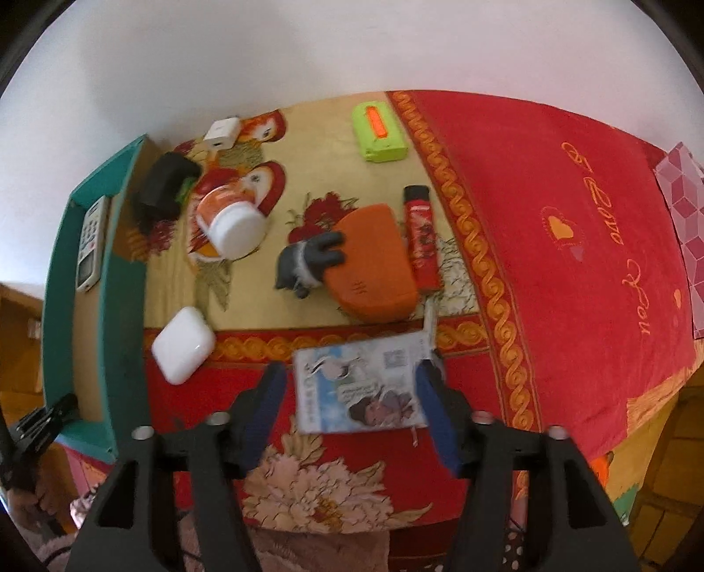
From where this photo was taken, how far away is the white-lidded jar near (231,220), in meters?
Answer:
0.166 m
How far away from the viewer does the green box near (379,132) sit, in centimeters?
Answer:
18.7 cm
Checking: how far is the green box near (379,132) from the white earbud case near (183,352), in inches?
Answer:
8.7 in
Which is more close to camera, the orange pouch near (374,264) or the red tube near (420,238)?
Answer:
the orange pouch
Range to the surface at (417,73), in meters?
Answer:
0.200 m
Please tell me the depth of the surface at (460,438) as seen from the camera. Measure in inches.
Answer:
2.7 in
